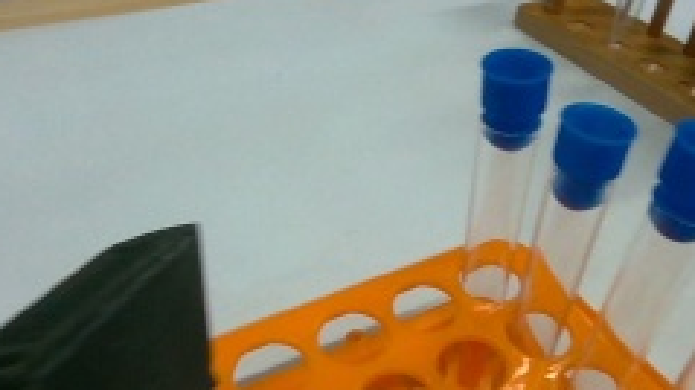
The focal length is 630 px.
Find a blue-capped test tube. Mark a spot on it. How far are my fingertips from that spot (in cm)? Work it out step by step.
Where the fingertips would meet: pixel (492, 273), depth ≈ 11.4 cm
Blue-capped test tube: pixel (594, 138), depth ≈ 12.8 cm
Ahead = object depth - fingertip depth = 12.8 - 11.4 = 1.4 cm
Right of the fingertips ≈ 2.2 cm
Down from the fingertips ≈ -2.6 cm
Total distance = √(ahead² + right² + down²) = √(1.4² + 2.2² + (-2.6)²) = 3.7 cm
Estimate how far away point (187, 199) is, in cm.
27.1
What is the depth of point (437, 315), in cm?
18.9
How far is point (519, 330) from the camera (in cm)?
16.7
